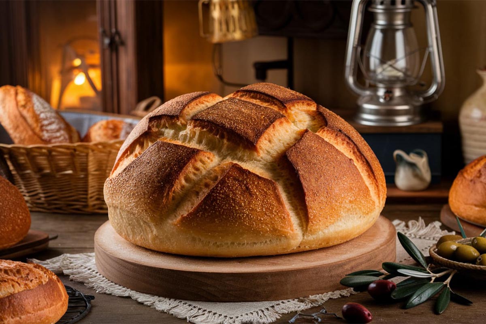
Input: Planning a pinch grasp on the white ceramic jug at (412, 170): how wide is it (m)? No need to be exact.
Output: 0.06 meters
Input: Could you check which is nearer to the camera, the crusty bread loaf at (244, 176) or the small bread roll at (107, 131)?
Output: the crusty bread loaf
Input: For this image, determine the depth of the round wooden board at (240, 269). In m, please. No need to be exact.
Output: 0.92 meters
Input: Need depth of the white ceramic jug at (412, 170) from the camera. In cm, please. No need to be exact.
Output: 134 centimeters
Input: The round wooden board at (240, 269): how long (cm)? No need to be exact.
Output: 28 centimeters
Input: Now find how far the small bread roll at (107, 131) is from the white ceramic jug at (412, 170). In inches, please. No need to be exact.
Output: 16 inches
